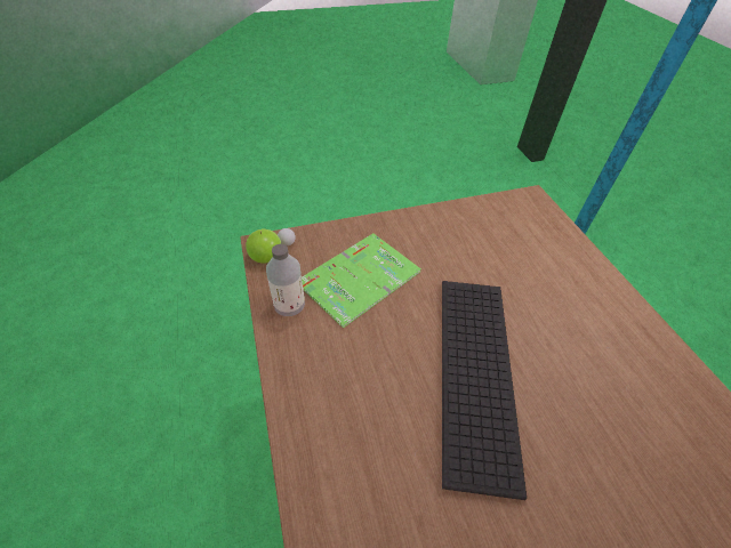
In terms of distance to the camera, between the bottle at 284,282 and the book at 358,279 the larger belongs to the book.
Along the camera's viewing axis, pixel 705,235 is 225.2 cm out.
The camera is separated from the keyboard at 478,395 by 76.1 cm.
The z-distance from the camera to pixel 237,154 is 264.7 cm.
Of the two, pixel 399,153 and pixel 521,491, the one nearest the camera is pixel 521,491.
